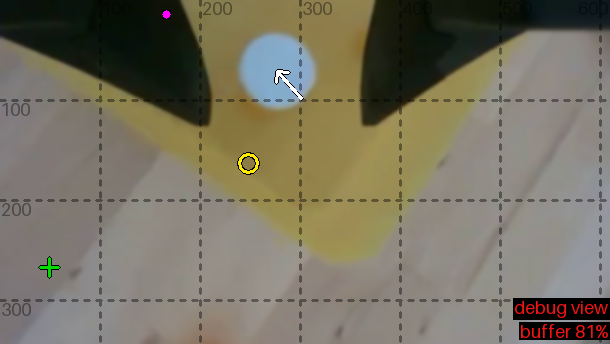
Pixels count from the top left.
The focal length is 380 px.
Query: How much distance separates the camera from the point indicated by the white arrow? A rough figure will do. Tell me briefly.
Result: Roughly 13 cm from the viewpoint.
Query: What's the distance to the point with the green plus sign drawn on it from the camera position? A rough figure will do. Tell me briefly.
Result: It's 18 cm away.
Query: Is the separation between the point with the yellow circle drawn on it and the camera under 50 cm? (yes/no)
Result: yes
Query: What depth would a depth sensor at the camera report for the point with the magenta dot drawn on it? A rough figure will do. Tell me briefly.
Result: About 8 cm.
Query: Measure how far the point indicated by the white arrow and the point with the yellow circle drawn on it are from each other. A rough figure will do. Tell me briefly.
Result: Best guess: 7 cm.
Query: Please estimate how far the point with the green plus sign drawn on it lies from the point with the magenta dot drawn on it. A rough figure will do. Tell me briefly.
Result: Looks like 16 cm.
